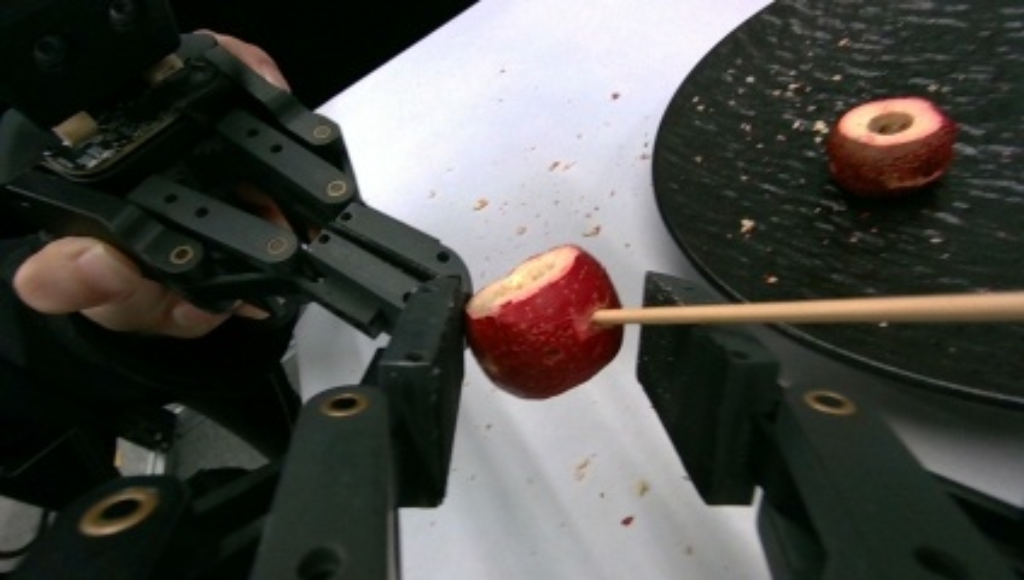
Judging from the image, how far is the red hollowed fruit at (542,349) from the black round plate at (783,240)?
Roughly 10.7cm
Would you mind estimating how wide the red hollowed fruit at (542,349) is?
Roughly 2.7cm
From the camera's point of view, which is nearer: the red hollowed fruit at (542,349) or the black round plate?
The red hollowed fruit
